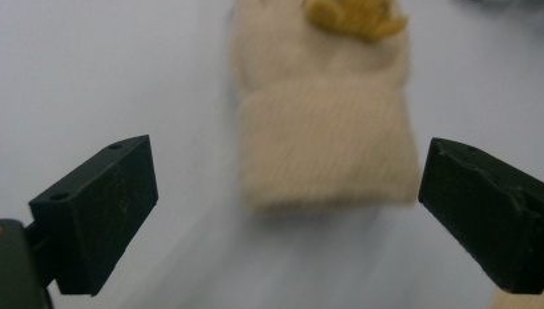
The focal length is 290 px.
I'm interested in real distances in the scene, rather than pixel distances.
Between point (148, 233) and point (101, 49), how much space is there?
0.390ft

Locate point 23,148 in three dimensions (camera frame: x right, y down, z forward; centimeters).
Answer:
(-13.0, -0.3, 14.9)

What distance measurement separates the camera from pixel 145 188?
0.082 m

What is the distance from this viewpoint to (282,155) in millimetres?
120

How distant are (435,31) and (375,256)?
16.4cm

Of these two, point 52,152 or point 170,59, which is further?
point 170,59

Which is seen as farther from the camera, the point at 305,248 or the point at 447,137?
the point at 447,137

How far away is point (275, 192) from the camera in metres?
0.115

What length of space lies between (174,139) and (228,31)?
83 millimetres

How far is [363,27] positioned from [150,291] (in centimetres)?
15.9

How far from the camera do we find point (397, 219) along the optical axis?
149 millimetres

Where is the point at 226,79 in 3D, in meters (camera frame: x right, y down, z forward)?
(-0.027, -0.046, 0.175)

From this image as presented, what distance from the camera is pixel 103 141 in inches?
6.03

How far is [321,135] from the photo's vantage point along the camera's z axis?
0.122m

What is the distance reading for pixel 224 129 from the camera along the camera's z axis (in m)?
0.162

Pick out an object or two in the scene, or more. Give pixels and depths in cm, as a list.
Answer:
- cuff (327, 152): 11.9 cm

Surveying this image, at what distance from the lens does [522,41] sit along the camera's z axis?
20.9 centimetres

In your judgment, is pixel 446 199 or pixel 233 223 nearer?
pixel 446 199
